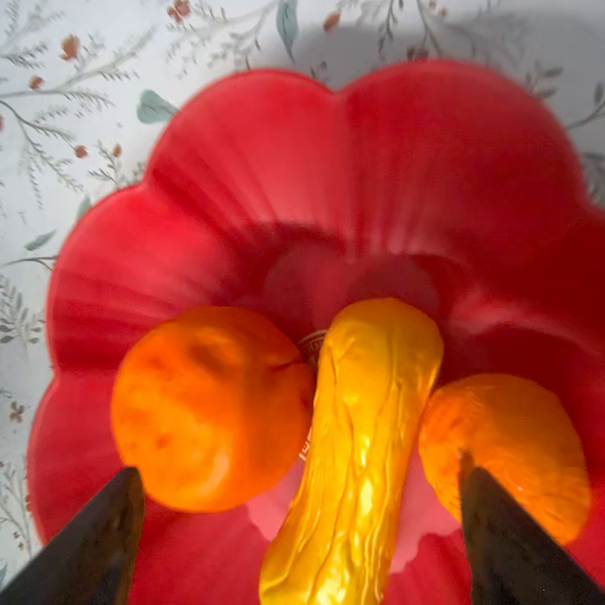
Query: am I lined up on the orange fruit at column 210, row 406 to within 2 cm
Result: No.
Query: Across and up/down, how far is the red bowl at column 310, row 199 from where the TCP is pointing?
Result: 0.5 cm right and 2.6 cm up.
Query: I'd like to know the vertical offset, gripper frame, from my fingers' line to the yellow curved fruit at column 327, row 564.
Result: 6.4 cm down.
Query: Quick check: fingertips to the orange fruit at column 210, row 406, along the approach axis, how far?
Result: 3.9 cm.
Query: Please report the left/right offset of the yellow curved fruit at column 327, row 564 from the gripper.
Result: 0.9 cm right.
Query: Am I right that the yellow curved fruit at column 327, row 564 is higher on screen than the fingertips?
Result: No.
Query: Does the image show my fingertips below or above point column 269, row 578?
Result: Above.
